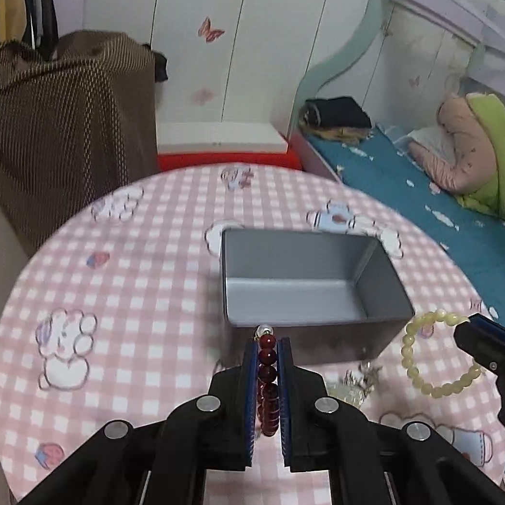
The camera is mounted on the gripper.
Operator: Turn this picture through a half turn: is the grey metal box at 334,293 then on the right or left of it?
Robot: left
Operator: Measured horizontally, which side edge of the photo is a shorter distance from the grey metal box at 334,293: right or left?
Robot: right
